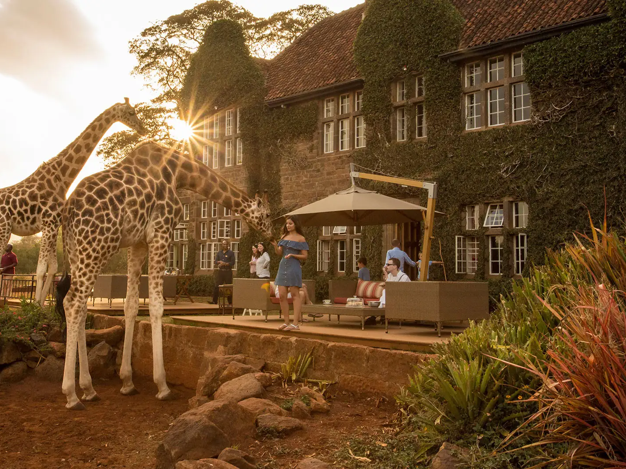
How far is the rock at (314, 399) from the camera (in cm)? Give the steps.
Opposite edges: (304, 386), (324, 412)
True size ≈ 33.0 cm
Size in the image = sqrt((324 - 304)^2 + (412 - 386)^2) = 33 px
Focal length ≈ 630 px
Distance = focal length * true size / size in the image = 630 * 33.0 / 33 = 630.0 cm
